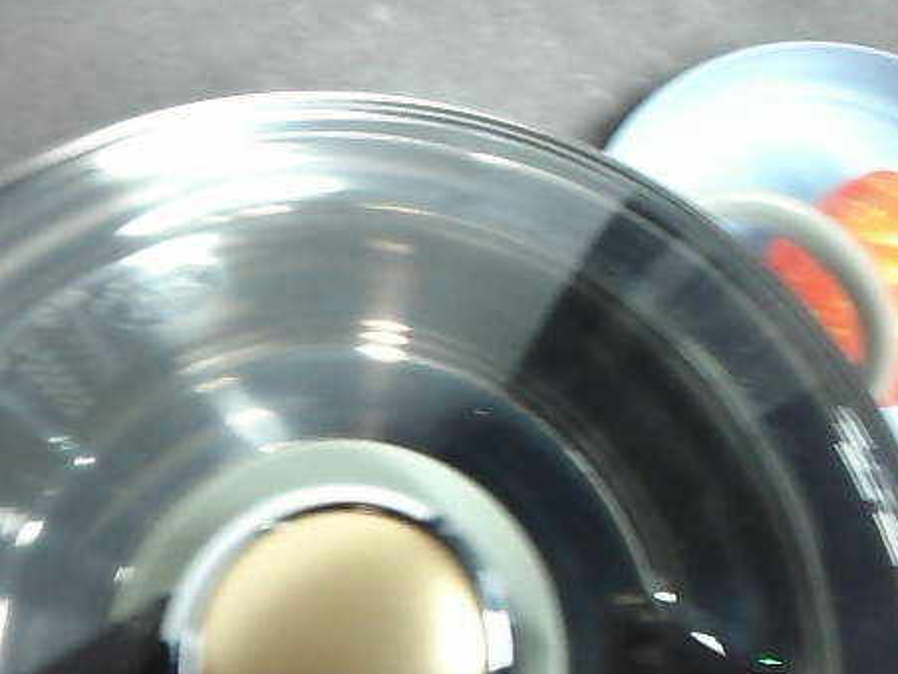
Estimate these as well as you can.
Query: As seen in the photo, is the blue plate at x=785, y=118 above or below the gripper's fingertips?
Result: In the photo, the blue plate at x=785, y=118 is above the gripper's fingertips.
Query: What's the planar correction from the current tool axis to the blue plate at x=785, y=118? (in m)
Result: Shift 0.16 m to the right and 0.06 m up.
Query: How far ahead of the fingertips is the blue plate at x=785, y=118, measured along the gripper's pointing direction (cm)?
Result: Around 27 cm to go.
